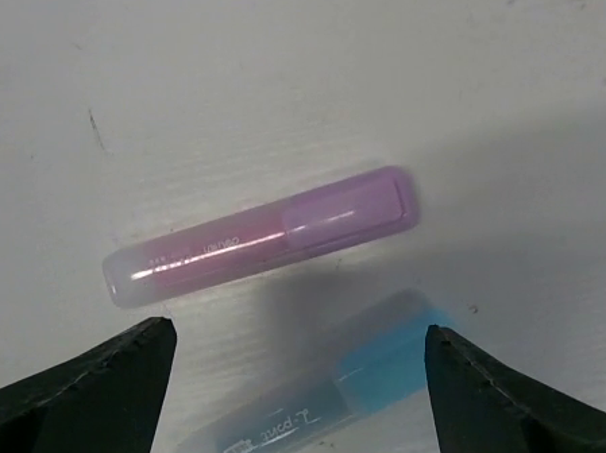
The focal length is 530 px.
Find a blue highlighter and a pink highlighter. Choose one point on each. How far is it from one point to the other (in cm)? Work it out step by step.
Blue highlighter: pixel (378, 345), depth ≈ 19.9 cm
Pink highlighter: pixel (366, 206), depth ≈ 18.4 cm
Difference in the image plane ≈ 5.0 cm
Depth difference = 19.9 − 18.4 = 1.5 cm
Total distance = √(difference in the image plane² + depth difference²) = √(5.0² + 1.5²) = 5.2 cm
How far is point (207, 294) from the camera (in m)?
0.208
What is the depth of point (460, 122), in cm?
19.0
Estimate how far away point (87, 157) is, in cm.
21.0
